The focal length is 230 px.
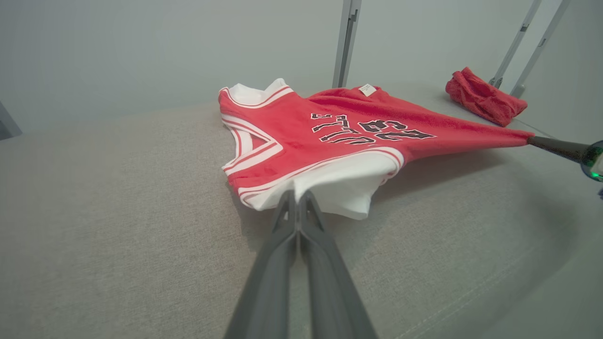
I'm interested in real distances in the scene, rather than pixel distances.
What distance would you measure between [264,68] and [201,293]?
70.1cm

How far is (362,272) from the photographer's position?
0.209m

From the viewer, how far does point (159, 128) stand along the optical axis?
35.0cm

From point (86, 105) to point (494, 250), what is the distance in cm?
89.4

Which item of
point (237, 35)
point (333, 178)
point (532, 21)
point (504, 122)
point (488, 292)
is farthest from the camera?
point (532, 21)

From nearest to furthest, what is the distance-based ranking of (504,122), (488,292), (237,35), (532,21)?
(488,292) → (504,122) → (237,35) → (532,21)

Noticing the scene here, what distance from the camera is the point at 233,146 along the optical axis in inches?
12.41

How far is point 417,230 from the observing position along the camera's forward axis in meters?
0.244

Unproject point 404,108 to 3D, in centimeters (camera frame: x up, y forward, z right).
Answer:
(11.8, 38.2, 17.1)

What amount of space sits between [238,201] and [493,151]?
0.400m

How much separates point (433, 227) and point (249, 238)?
19.5 cm

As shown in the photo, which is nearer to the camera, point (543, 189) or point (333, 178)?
point (333, 178)

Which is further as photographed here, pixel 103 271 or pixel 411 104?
pixel 411 104

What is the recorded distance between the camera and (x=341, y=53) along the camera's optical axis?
804 millimetres

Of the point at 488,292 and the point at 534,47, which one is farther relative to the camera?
the point at 534,47

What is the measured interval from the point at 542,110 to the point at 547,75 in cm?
15.0

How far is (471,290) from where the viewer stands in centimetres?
21.1

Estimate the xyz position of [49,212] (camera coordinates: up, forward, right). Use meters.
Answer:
(-0.032, 0.218, -0.251)

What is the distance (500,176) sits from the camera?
32.0 centimetres

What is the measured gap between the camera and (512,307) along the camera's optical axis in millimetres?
202

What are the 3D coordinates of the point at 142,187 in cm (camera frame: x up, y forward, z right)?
(-0.8, 24.9, -17.4)

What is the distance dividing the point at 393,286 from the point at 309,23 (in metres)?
0.760

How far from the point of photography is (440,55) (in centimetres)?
94.3
